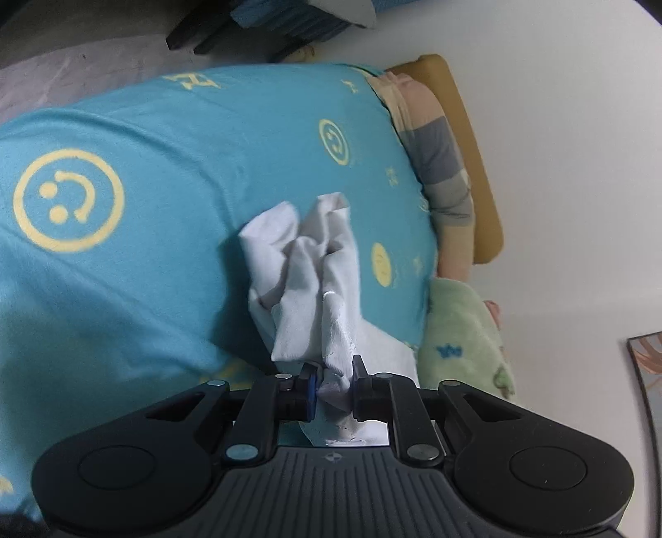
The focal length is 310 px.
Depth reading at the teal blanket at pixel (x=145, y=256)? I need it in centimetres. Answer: 17.3 centimetres
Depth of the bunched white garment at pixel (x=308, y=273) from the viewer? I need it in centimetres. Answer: 17.2 centimetres
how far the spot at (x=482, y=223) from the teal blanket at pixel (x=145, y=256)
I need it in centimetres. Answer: 115.1 centimetres
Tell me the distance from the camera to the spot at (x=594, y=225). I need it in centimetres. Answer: 93.2 centimetres
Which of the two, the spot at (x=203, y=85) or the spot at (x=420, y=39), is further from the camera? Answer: the spot at (x=420, y=39)
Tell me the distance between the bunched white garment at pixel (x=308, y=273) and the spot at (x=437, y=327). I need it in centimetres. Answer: 48.9 centimetres
